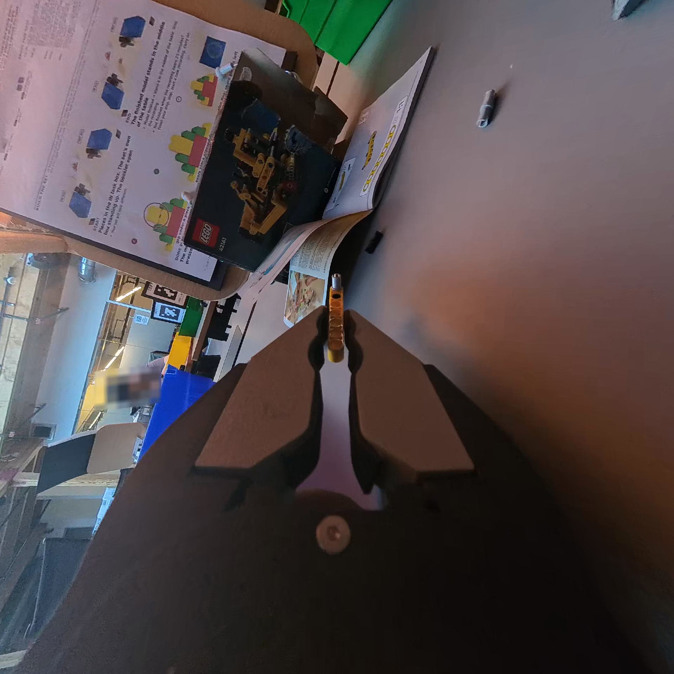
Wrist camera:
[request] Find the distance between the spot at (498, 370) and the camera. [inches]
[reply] Roughly 4.1 inches.
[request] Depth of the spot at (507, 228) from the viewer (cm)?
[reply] It's 11.7 centimetres away.
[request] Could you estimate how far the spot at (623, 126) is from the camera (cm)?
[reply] 9.1 centimetres, roughly.
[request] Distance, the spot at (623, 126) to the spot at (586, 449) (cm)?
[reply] Approximately 10.3 centimetres.
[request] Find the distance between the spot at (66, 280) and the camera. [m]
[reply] Maybe 4.969 metres.
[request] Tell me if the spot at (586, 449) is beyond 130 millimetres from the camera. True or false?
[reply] false
